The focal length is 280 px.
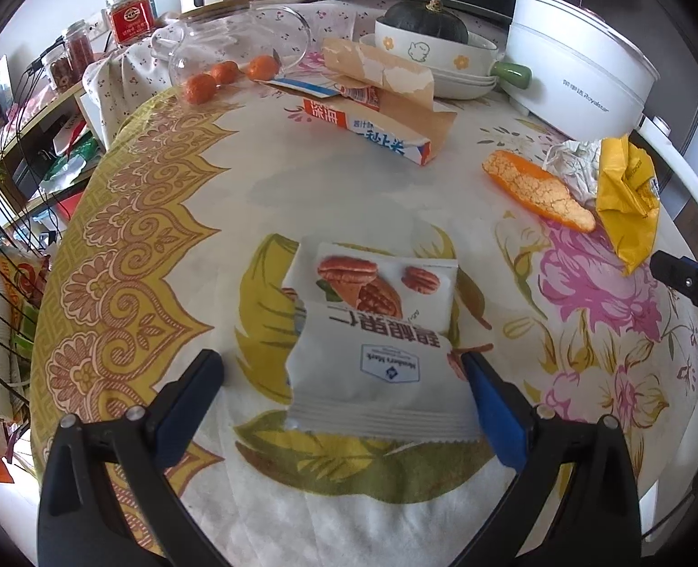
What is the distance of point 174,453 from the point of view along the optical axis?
0.198 feet

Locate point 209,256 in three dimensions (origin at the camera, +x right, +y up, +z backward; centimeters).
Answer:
(-7.5, 1.4, -13.6)

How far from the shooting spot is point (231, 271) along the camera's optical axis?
0.435 ft

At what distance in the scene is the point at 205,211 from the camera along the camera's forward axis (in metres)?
0.154

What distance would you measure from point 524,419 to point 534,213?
0.516 ft

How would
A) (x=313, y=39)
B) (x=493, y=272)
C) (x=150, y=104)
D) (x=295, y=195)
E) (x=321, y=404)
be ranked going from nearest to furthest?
(x=321, y=404)
(x=493, y=272)
(x=295, y=195)
(x=150, y=104)
(x=313, y=39)

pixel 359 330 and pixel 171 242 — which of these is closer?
pixel 359 330

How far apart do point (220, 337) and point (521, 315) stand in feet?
0.486

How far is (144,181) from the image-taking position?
0.562ft

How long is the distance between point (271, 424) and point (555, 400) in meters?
0.132

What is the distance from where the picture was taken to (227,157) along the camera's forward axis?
7.20 inches

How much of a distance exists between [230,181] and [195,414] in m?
0.149

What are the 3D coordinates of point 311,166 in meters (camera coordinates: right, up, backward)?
(-0.025, 0.080, -0.176)

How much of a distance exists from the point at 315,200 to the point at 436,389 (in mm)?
123

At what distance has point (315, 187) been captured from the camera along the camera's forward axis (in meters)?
0.165

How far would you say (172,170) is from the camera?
0.177m

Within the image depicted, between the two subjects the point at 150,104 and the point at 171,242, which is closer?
the point at 171,242

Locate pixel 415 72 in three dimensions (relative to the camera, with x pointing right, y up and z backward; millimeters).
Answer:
(44, 134, -137)

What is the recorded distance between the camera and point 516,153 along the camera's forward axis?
0.201 meters

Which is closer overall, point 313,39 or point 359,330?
point 359,330

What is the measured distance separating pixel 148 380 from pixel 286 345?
0.071 metres

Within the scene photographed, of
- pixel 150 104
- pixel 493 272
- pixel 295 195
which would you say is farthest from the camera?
pixel 150 104

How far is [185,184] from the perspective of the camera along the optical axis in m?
0.168
